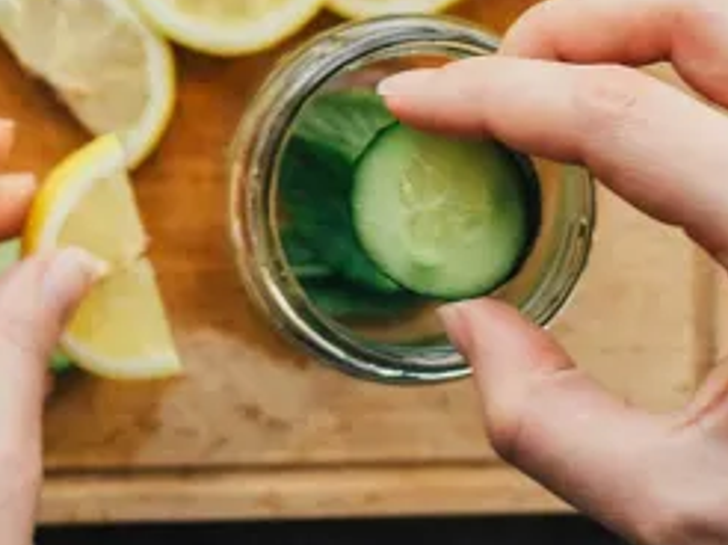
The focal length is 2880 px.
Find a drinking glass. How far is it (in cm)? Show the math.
Position in the image: (273, 235)
Edges: (282, 60), (469, 371)
Size in the image = sqrt((469 - 282)^2 + (371 - 60)^2) = 363 px
Real size ≈ 8.2 cm
Depth = focal length * real size / size in the image = 2880 * 8.2 / 363 = 65.1 cm
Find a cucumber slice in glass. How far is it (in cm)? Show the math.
Position in the image: (445, 214)
Edges: (356, 179), (531, 244)
Size in the image = sqrt((531 - 356)^2 + (244 - 179)^2) = 187 px
Real size ≈ 4.0 cm
Depth = focal length * real size / size in the image = 2880 * 4.0 / 187 = 61.6 cm
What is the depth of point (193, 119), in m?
0.71
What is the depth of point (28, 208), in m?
0.68
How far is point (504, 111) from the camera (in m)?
0.59
